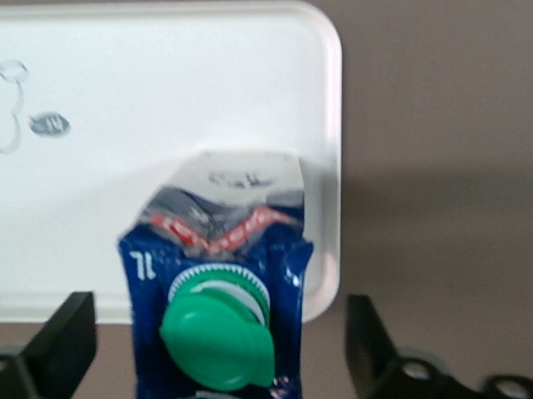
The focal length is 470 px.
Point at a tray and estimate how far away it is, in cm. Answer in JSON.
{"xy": [43, 118], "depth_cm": 32.9}
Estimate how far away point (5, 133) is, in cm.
33.1
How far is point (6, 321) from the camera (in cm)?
34.7
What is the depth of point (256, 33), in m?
0.312
